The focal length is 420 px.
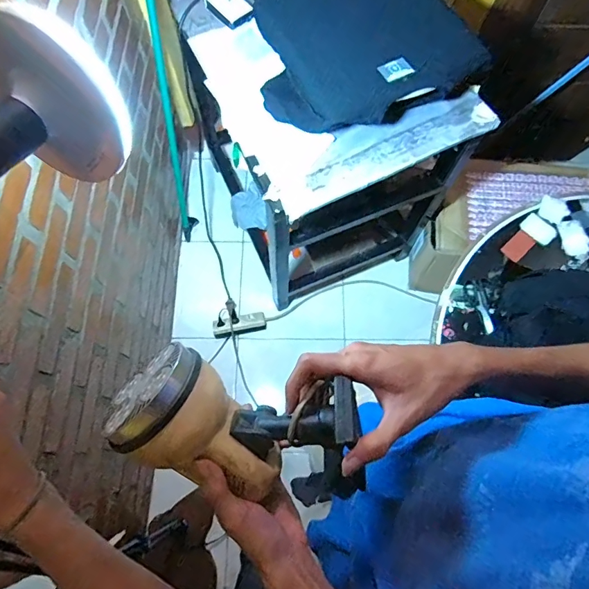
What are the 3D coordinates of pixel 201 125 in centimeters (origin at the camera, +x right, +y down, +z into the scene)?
(-33.3, -60.3, 150.8)

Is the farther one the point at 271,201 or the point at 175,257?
the point at 175,257

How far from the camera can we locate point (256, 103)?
3.347 feet

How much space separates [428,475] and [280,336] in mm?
1189

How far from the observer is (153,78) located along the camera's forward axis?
134.7 cm

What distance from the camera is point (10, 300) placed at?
2.325 ft

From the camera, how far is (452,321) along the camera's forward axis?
1028 millimetres

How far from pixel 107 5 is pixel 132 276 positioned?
0.688 m

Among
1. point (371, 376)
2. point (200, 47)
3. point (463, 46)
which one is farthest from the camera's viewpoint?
point (200, 47)

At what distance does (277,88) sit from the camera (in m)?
0.942

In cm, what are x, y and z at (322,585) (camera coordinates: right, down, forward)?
(2.6, 26.5, 38.5)

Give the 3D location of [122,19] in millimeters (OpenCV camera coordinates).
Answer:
(-467, -750, 1150)

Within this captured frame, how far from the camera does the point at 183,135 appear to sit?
5.657 ft

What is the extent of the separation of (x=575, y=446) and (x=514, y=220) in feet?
3.258

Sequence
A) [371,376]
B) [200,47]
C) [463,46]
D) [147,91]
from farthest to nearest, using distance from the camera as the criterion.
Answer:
[147,91] → [200,47] → [463,46] → [371,376]

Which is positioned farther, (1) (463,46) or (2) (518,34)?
(2) (518,34)

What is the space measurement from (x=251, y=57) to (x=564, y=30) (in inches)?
42.15

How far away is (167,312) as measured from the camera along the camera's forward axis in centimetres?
149.1

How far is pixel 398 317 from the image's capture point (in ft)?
5.301

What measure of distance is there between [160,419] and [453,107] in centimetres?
99.0

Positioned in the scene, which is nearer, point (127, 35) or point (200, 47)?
point (200, 47)

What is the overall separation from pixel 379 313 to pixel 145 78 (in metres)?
1.123

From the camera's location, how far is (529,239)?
111.8cm
